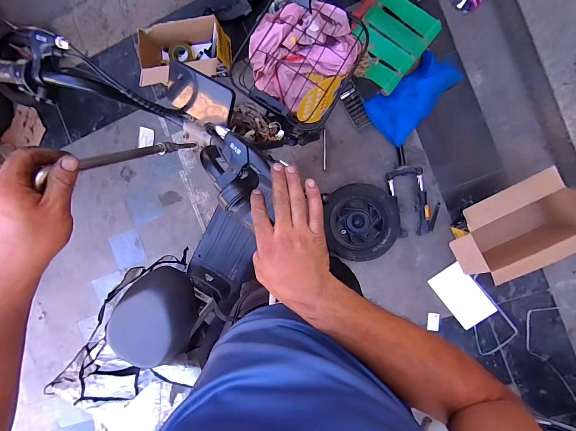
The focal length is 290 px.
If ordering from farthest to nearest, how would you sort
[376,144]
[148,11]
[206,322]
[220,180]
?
1. [148,11]
2. [376,144]
3. [206,322]
4. [220,180]

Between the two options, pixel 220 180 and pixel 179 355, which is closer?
pixel 220 180

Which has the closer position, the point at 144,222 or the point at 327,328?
the point at 327,328

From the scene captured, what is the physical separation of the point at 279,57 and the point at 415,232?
105.0cm

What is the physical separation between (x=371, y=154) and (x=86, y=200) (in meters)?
1.68

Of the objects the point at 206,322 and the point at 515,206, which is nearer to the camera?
the point at 206,322

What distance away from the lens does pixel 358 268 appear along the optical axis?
4.977ft

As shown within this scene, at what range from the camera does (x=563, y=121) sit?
115.7 cm

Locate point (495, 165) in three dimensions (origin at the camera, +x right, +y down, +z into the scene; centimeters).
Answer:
(97.7, -23.7, 134.8)

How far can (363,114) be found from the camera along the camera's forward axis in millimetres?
1406

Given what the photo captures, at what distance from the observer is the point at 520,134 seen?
129.1 cm

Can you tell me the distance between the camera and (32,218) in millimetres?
284

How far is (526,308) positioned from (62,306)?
266.7 cm

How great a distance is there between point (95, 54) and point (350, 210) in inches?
67.66

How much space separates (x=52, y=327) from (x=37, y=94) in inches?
77.35

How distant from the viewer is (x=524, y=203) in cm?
115.1

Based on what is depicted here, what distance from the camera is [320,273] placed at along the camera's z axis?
0.35 meters

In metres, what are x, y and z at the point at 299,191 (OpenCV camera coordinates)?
(0.014, -0.030, 0.354)

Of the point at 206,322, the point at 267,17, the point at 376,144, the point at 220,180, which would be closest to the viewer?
the point at 220,180

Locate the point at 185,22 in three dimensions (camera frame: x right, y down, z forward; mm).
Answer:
(-493, -929, 1374)

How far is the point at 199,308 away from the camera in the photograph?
1.06m

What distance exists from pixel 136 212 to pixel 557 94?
82.60 inches

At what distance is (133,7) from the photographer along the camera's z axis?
63.33 inches
